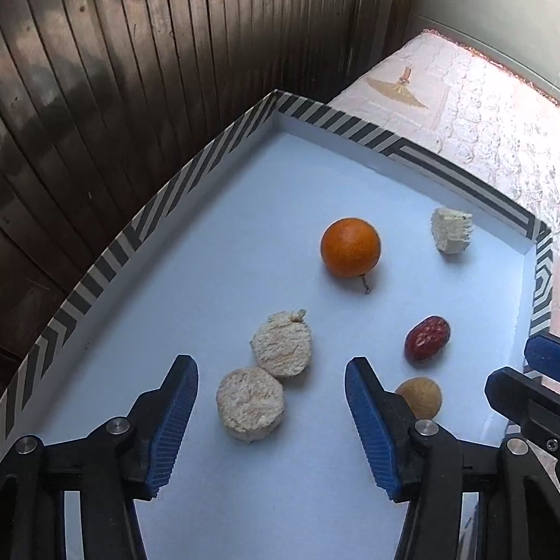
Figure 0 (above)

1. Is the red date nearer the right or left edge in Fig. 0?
Right.
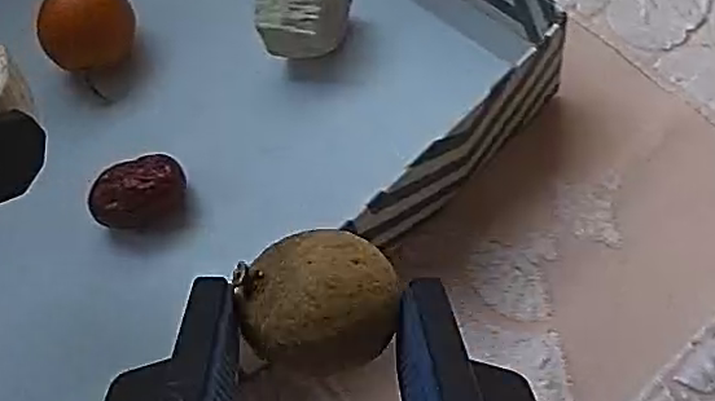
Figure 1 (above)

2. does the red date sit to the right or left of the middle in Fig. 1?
Left.
